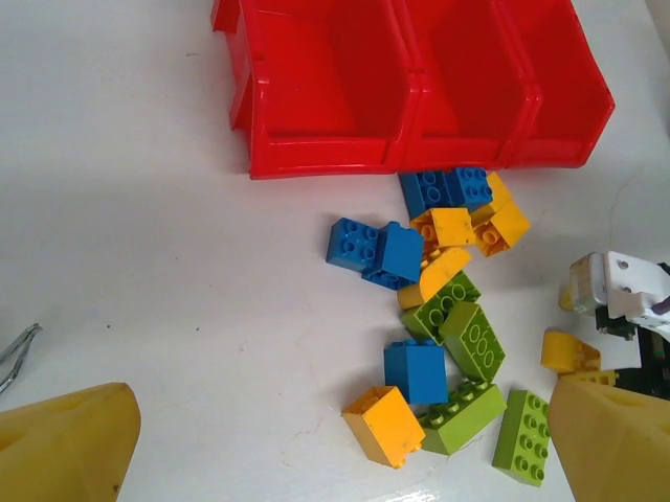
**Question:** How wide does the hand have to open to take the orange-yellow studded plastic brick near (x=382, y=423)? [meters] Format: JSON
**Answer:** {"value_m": 0.040}

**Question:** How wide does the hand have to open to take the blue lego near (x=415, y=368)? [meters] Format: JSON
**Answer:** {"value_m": 0.042}

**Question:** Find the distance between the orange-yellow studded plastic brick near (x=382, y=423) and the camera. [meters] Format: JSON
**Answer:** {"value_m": 0.259}

